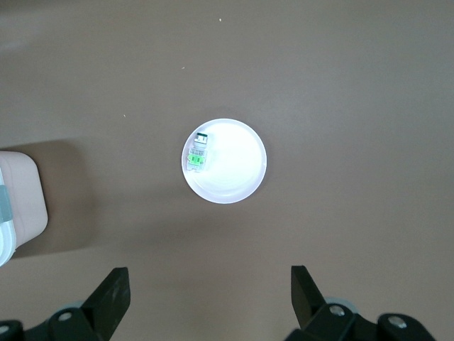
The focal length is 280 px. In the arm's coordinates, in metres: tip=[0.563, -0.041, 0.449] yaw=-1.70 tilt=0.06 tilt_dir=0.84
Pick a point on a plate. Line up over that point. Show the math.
Plate: pixel (232, 174)
Where the gripper would land: (232, 181)
Offset right in the picture ~ 0.001 m
Offset up in the picture ~ 0.017 m
Picture right, in the arm's axes = (cos(yaw), sin(yaw)) = (cos(-1.70), sin(-1.70)) = (-0.129, -0.992)
Picture up, in the arm's axes = (-sin(yaw), cos(yaw)) = (0.992, -0.129)
Move = offset right * picture right + offset up * picture up = 0.001 * (-0.129, -0.992) + 0.017 * (0.992, -0.129) = (0.017, -0.003) m
Goal = tip + move = (0.563, -0.041) + (0.017, -0.003) = (0.580, -0.044) m
Length of the move = sqrt(0.017**2 + (-0.003)**2) = 0.017 m
Already lined up (within 0.02 m)? 0.017 < 0.02, so yes
